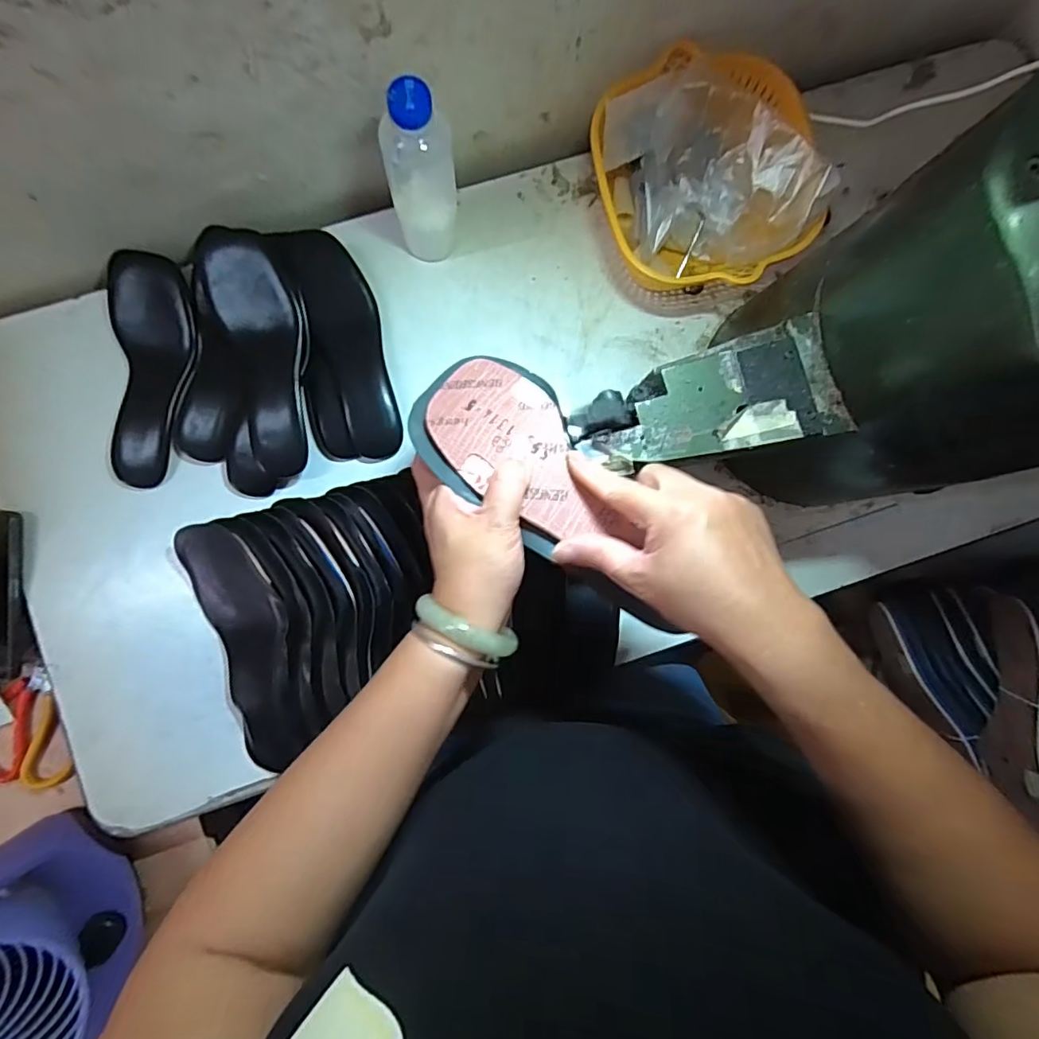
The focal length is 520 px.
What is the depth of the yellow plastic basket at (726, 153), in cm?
50.1
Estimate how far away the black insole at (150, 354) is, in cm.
50.1
